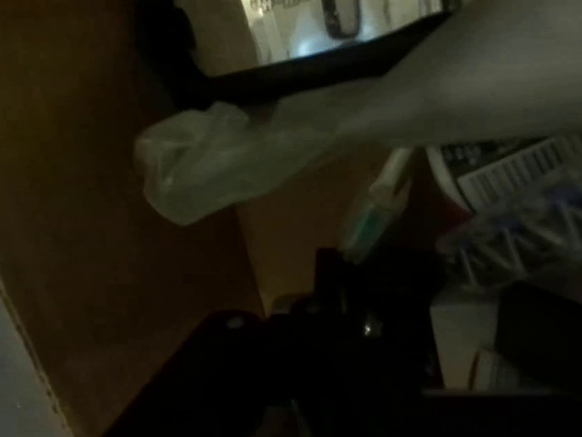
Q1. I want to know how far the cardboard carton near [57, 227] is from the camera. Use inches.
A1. 5.3 inches

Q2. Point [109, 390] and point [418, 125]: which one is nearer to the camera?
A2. point [418, 125]

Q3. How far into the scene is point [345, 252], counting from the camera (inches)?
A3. 5.9 inches

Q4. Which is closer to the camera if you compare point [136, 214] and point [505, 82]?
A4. point [505, 82]

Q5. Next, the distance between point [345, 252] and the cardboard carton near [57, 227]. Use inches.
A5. 3.1 inches

